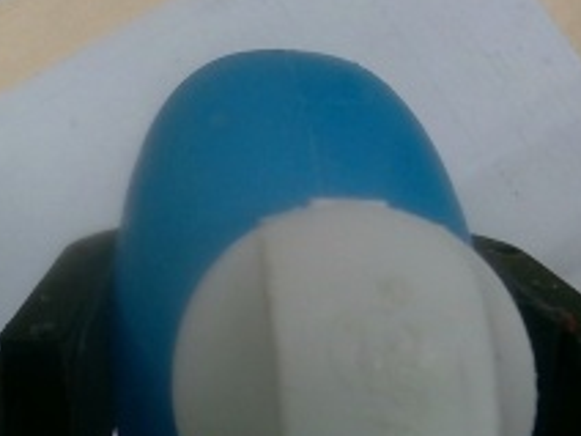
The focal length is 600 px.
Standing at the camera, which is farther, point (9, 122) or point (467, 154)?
point (467, 154)

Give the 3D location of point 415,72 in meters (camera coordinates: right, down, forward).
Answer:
(0.106, -0.125, 0.529)

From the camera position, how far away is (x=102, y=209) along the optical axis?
18.85 inches

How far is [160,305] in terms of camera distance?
0.07m

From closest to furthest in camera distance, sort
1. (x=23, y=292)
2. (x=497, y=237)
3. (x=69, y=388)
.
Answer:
(x=69, y=388) → (x=23, y=292) → (x=497, y=237)

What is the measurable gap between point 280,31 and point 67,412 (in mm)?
492

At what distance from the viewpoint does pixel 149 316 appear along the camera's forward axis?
0.07 m

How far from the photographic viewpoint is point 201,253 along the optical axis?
0.232ft

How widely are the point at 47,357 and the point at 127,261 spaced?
0.72 inches

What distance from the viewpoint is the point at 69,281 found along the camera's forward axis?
0.08m

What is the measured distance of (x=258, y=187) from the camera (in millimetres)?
72

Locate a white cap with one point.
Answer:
(294, 245)

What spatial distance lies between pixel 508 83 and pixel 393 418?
1.745 ft

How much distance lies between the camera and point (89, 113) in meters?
0.49

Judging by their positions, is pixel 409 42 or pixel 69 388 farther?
pixel 409 42

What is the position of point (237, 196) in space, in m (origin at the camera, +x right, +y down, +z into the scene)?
(-0.007, -0.003, 0.073)

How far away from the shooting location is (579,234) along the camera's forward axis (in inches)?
20.50
